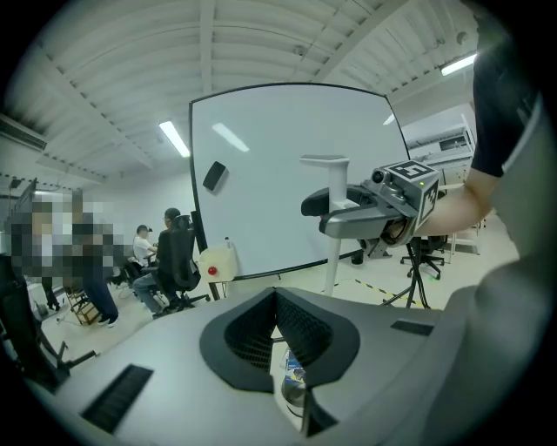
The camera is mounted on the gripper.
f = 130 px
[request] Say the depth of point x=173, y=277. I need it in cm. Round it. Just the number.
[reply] 113
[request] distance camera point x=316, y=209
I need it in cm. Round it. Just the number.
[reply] 18
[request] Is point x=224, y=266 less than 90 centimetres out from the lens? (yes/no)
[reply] Yes
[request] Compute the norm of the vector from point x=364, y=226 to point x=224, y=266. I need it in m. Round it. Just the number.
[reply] 0.44
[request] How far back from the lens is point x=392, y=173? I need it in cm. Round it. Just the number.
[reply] 15
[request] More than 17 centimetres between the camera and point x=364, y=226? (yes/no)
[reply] No
